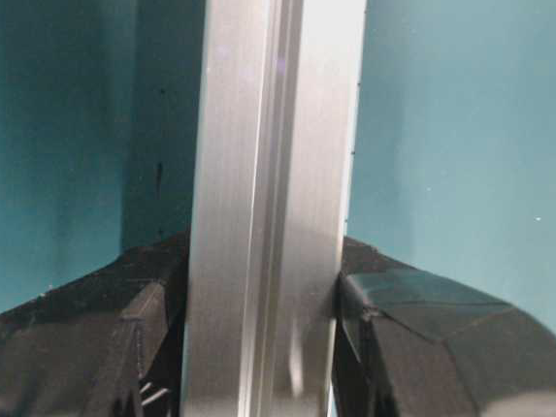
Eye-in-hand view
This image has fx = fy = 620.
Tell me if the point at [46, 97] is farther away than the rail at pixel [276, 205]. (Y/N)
Y

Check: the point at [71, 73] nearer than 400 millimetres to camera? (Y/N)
Y

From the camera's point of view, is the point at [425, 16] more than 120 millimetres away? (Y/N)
Y

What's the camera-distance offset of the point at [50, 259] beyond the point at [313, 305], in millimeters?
44 millimetres

